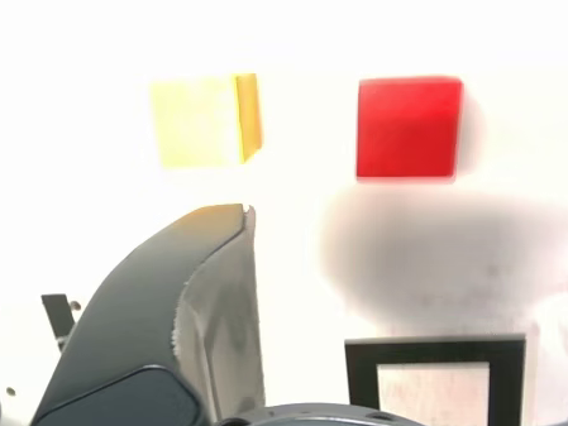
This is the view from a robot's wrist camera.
Looking at the red cube at pixel column 407, row 115, how wide is it?
a) 6.9 centimeters
b) 4.0 centimeters
Answer: b)
From the camera's point of view, is the yellow cube at pixel column 205, row 116 or the black strip at pixel column 502, row 355 farther away?
a) the yellow cube
b) the black strip
Answer: b)
If you measured straight from the black strip at pixel column 502, row 355 to the red cube at pixel column 407, row 115 with a ruler, what would you get?
a) 7.2 centimeters
b) 32.9 centimeters
c) 15.4 centimeters
d) 3.4 centimeters
Answer: c)
